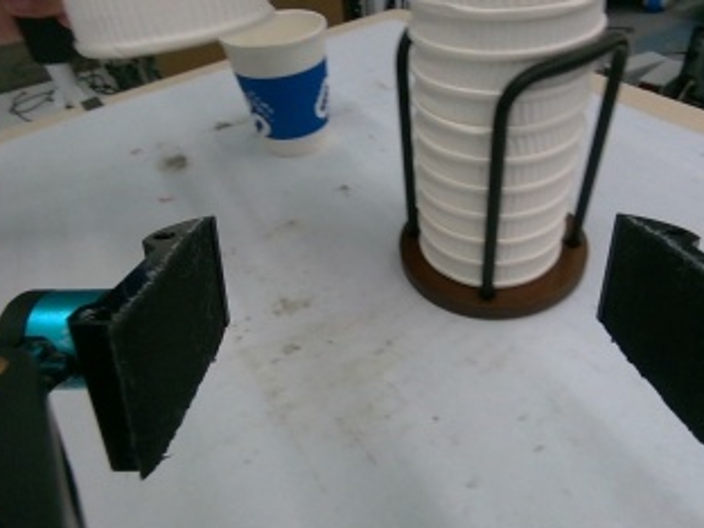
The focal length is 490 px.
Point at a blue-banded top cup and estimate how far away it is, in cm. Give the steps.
Location: (276, 50)
Edge pixels: (247, 100), (327, 68)
Size in the image = √((327 − 247)² + (100 − 68)²) = 86 px
True size ≈ 6.4 cm
Distance = focal length × true size ÷ size in the image = 490 × 6.4 ÷ 86 = 36.5 cm
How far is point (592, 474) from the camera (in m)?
0.193
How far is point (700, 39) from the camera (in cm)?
130.0
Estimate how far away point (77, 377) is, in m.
0.074
